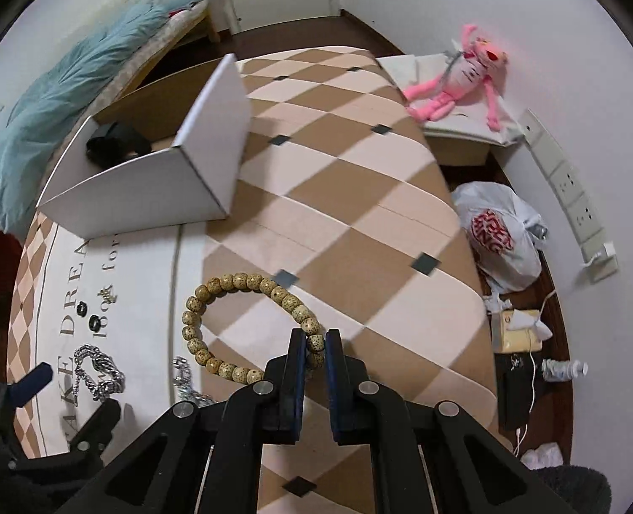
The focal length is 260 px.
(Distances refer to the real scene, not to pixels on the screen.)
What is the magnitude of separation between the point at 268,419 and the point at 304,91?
26.8 cm

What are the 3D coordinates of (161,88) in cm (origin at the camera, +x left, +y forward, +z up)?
(13.8, 16.5, 15.4)

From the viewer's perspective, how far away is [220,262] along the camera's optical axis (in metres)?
0.156

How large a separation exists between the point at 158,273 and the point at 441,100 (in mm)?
749

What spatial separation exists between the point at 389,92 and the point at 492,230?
364mm

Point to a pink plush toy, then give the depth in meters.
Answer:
(464, 81), 0.499 meters

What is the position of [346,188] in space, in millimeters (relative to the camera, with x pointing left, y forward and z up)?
(-20, 169, 46)

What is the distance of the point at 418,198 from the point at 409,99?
0.571 m

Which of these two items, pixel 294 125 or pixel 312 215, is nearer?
pixel 312 215

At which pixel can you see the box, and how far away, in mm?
[148, 187], 128 mm

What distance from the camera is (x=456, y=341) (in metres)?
0.123

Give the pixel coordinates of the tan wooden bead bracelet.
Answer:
(241, 281)

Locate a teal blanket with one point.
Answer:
[64,94]

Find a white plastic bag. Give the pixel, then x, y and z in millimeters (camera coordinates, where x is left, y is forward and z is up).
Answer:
[502, 237], at (-370, 420, 44)

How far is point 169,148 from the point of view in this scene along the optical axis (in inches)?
4.13

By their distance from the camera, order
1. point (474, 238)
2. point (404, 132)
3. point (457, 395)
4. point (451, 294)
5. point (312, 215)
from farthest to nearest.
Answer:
1. point (474, 238)
2. point (404, 132)
3. point (312, 215)
4. point (451, 294)
5. point (457, 395)

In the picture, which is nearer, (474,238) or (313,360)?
(313,360)

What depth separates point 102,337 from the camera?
0.467ft

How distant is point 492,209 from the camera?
0.468 metres

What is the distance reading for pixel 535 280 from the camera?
0.481 metres

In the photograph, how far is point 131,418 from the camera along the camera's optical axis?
118mm

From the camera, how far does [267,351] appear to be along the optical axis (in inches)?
5.19
